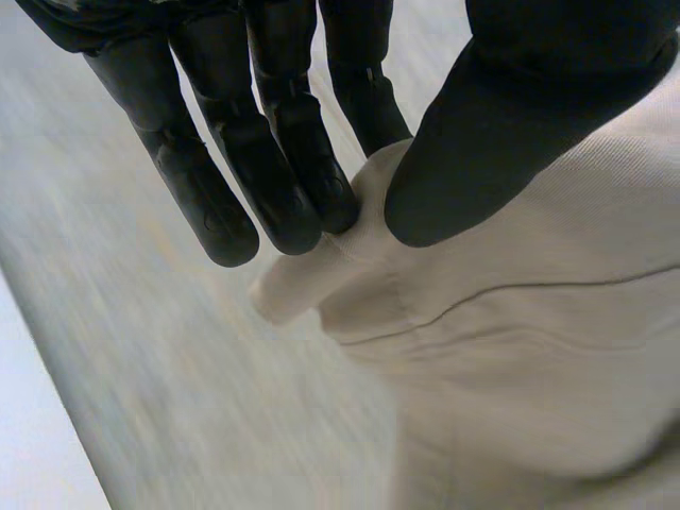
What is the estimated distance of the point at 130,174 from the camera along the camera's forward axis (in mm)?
656

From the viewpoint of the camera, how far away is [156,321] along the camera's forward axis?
2.010 ft

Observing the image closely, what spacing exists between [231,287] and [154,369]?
159 millimetres

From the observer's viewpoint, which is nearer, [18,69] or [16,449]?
[16,449]

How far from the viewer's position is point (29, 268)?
0.627m

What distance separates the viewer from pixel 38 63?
70.1 cm

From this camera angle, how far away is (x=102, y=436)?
1.913 ft

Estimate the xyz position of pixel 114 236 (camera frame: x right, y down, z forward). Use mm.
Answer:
(-348, -34, 636)

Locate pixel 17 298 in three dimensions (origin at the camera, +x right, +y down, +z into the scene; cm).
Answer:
(-48.5, 5.9, 62.0)

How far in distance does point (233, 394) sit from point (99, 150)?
17.45 inches

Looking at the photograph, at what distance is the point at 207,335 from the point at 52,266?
0.863 feet

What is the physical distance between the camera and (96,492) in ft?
1.878

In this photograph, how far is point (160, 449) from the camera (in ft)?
1.906

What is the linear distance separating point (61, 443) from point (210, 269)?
1.046 ft

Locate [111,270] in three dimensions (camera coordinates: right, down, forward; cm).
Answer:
(-34.7, 1.8, 62.6)

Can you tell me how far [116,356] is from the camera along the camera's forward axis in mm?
603

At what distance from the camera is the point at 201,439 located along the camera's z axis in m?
0.584

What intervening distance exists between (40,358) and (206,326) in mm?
247

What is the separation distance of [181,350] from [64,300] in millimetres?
194
